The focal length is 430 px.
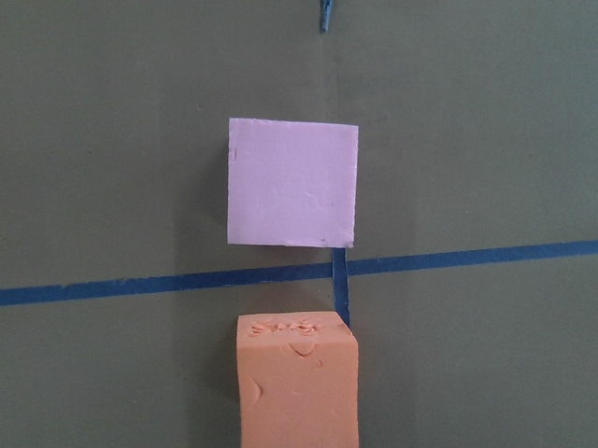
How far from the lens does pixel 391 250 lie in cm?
27.8

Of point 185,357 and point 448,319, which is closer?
point 185,357

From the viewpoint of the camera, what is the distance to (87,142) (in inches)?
9.82

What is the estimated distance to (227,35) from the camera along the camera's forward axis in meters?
0.254

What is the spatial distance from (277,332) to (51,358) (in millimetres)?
138

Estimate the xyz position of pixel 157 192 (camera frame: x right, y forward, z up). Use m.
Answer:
(-0.084, 0.257, 0.020)

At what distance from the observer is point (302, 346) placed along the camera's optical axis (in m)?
0.220

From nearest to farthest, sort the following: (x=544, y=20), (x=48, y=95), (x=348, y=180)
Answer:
(x=348, y=180), (x=48, y=95), (x=544, y=20)

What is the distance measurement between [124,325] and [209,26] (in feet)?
0.603

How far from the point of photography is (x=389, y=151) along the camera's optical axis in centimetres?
27.3

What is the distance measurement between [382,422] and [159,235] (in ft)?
0.617

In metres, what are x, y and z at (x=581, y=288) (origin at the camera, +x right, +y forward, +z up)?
(0.195, 0.298, -0.044)

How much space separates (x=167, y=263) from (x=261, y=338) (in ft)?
0.253

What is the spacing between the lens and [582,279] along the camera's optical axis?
0.298m

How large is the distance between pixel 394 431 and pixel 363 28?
0.852 ft

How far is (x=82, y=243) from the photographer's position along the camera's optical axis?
0.254m

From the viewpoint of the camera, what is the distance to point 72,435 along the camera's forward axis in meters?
0.262

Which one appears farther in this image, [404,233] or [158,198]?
[404,233]

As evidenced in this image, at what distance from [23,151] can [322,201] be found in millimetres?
174

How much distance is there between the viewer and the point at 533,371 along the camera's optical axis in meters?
0.298

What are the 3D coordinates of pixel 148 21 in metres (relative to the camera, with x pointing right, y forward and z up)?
(-0.086, 0.248, 0.117)

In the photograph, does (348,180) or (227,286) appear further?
(227,286)

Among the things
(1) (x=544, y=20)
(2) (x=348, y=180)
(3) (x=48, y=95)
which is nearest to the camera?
(2) (x=348, y=180)
